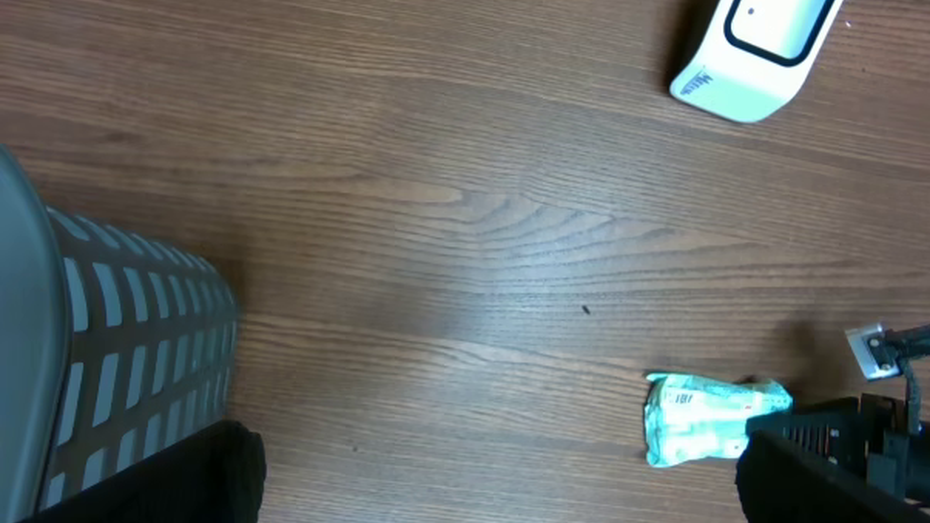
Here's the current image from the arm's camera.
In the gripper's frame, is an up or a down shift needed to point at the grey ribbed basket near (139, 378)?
Down
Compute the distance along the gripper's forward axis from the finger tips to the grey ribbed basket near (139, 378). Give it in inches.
3.9 in
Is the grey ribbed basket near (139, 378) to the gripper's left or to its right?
Left
